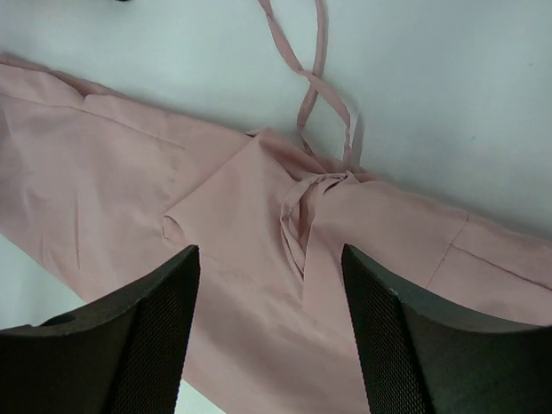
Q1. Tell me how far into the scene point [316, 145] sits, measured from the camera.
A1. 0.291 m

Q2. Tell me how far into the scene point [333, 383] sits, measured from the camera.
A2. 0.261 m

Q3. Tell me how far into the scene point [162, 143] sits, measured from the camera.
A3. 0.321 m

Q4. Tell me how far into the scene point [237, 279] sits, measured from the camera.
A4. 0.290 m

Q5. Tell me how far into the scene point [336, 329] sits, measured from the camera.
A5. 0.247 m

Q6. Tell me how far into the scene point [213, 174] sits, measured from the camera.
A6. 0.288 m

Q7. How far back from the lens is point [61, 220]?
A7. 0.383 m

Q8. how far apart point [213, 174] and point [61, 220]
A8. 0.214 m

